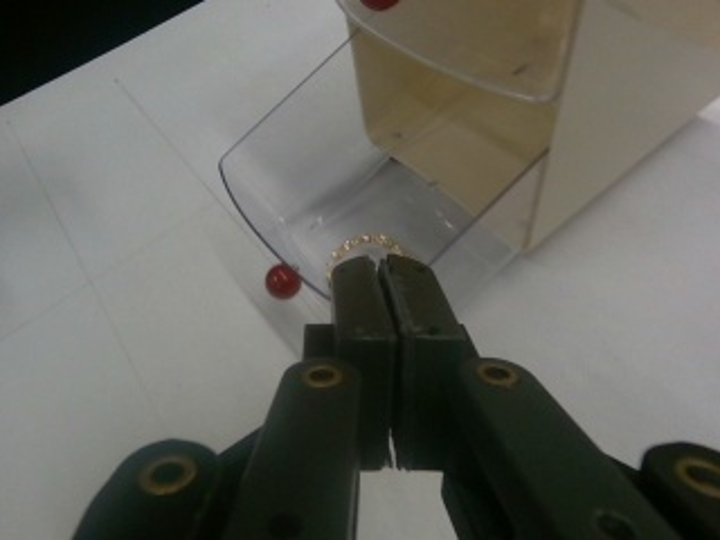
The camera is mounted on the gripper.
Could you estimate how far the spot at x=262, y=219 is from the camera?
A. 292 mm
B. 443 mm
A
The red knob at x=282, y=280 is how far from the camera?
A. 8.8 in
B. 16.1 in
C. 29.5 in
A
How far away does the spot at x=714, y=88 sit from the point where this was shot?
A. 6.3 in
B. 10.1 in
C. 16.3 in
B
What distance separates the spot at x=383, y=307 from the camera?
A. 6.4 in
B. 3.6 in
B
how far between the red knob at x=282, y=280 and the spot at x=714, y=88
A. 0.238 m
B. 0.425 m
A
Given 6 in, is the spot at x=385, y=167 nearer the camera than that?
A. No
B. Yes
A
